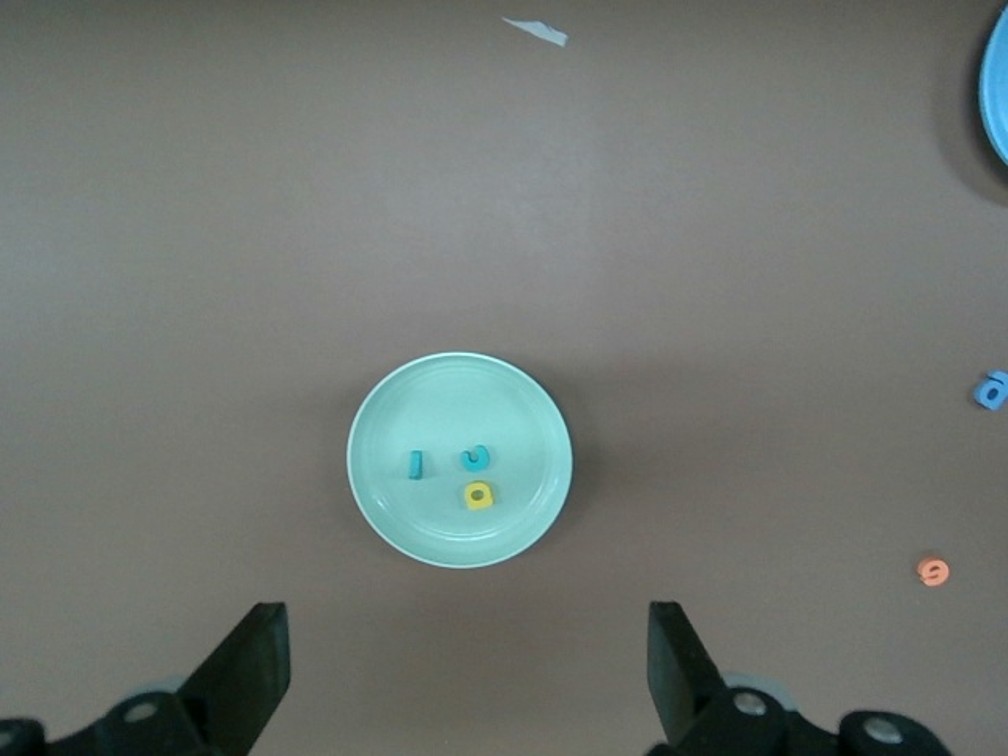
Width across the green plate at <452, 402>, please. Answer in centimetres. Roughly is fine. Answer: Around 20 cm.
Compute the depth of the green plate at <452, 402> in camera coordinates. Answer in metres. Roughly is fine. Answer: Around 0.55 m.
